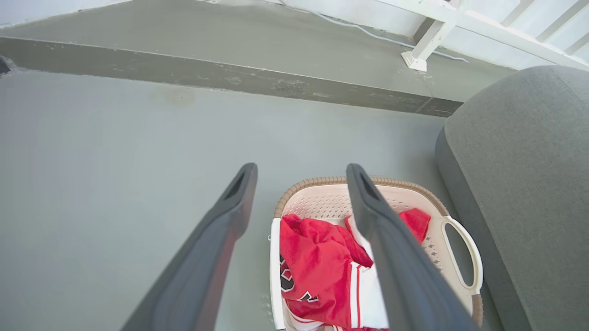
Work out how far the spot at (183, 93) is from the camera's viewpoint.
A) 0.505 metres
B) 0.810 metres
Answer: A)
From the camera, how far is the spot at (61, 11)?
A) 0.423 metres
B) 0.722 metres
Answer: A)
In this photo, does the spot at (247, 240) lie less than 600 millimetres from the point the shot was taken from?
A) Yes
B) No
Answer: A)
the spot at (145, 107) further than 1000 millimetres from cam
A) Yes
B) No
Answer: B)
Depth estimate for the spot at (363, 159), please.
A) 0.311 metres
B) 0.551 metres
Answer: B)
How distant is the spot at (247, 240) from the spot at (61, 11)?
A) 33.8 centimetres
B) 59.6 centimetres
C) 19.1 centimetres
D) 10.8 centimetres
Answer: B)
